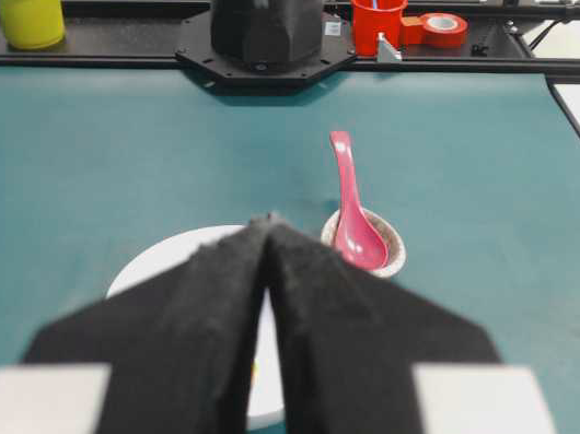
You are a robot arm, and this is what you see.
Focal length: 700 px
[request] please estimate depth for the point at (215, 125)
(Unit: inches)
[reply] 28.0
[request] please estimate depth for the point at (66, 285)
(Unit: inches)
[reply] 20.4
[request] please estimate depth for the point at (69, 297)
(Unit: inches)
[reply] 20.1
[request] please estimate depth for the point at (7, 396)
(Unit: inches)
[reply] 2.4
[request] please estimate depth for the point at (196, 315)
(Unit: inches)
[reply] 2.9
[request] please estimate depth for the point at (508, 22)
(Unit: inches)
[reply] 37.5
